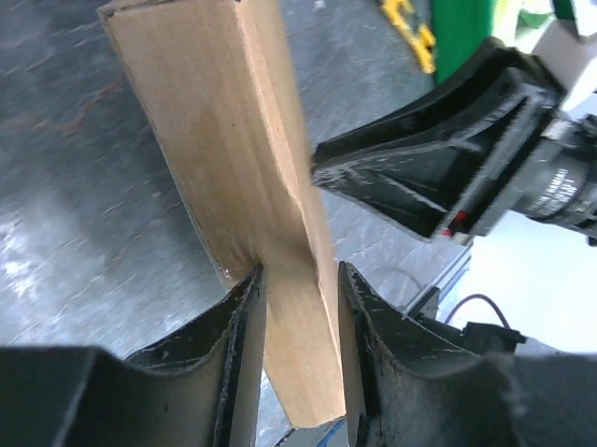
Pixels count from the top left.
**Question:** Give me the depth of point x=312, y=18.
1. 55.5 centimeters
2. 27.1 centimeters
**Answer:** 2

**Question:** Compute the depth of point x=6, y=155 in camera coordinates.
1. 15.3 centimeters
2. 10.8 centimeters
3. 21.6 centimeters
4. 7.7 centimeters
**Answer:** 1

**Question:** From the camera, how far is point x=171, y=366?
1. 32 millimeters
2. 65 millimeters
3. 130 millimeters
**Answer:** 2

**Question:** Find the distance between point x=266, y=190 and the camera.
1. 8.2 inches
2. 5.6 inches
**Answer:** 2

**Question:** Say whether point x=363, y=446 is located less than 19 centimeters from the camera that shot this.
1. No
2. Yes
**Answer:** 2

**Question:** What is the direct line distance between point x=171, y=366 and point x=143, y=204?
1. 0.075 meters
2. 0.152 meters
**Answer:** 2

